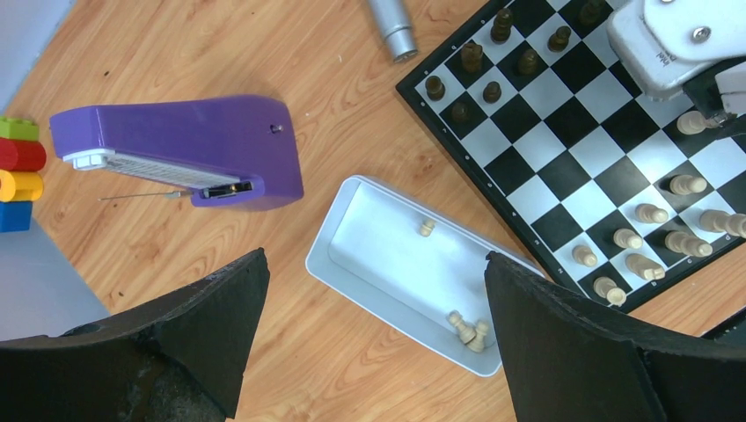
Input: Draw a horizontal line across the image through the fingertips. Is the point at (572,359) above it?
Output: no
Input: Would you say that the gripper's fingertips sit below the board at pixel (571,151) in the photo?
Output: yes
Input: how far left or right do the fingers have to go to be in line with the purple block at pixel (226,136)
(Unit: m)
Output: 0.122 left
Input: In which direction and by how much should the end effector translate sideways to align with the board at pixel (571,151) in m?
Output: 0.162 right
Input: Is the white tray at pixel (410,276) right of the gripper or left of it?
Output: right
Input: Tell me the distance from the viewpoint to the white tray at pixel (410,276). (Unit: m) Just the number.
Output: 0.378
